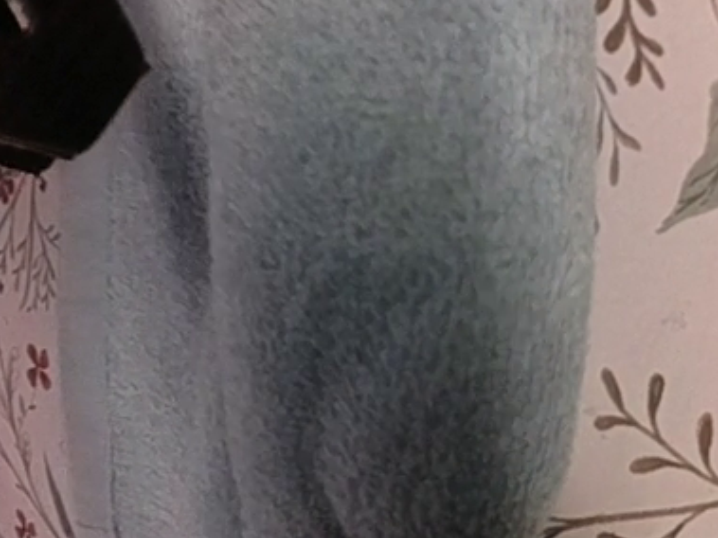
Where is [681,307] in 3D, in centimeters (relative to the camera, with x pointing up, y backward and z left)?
(-0.7, -9.9, -5.4)

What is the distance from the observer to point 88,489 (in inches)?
6.34

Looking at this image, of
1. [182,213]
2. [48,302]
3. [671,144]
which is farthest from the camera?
[48,302]

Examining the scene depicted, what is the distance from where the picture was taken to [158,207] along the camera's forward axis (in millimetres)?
132

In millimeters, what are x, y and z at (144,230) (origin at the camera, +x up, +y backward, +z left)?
(8, -135, 47)

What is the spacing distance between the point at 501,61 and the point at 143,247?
8.4 cm

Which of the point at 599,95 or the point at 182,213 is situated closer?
the point at 599,95

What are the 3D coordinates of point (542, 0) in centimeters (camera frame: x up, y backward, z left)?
(4.7, -10.3, -3.1)

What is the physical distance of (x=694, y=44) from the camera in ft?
0.315

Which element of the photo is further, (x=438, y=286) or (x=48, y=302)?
(x=48, y=302)

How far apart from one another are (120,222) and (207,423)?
0.161 ft

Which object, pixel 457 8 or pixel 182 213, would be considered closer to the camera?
pixel 457 8

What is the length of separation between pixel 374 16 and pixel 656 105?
51 millimetres

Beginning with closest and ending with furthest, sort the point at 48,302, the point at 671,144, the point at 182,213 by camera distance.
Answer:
the point at 671,144 < the point at 182,213 < the point at 48,302

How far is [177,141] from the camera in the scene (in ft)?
0.409

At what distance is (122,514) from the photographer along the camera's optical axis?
0.492 feet

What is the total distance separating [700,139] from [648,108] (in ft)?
0.034

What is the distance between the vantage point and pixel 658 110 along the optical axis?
0.100 m

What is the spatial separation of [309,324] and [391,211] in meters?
0.023

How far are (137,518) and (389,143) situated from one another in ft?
0.360

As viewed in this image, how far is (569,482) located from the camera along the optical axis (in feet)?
0.358

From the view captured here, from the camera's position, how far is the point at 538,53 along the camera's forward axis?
0.338 ft

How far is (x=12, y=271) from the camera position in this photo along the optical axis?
0.183m
